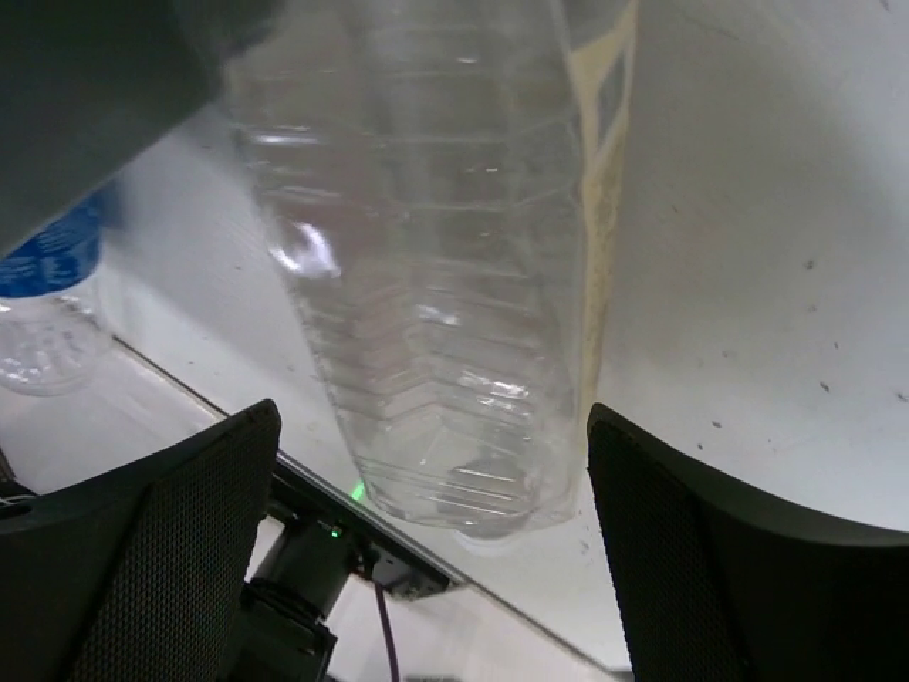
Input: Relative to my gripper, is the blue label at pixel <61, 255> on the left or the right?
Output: left
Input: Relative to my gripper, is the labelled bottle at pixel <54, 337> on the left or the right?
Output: left
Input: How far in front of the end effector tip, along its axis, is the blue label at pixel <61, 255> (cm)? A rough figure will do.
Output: 10 cm.
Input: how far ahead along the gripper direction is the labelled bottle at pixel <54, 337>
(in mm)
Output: 129 mm ahead.
